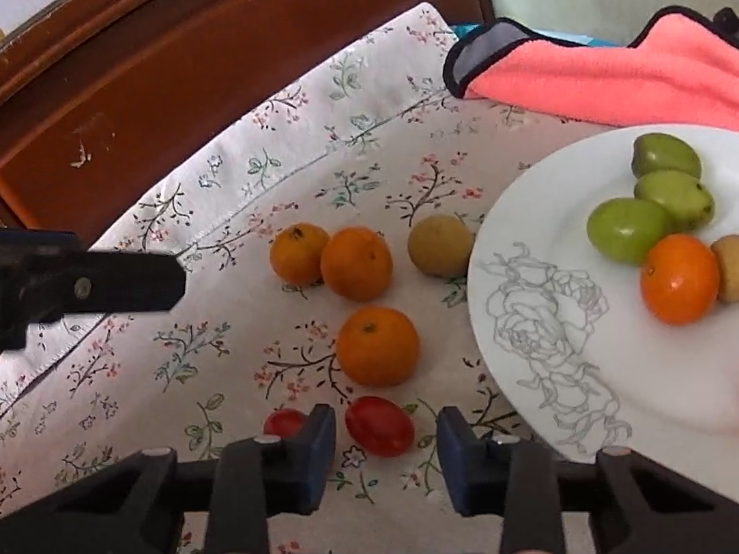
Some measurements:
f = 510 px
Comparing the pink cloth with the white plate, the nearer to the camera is the white plate.
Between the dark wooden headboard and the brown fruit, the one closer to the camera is the brown fruit.
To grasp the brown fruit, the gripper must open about 29 mm.
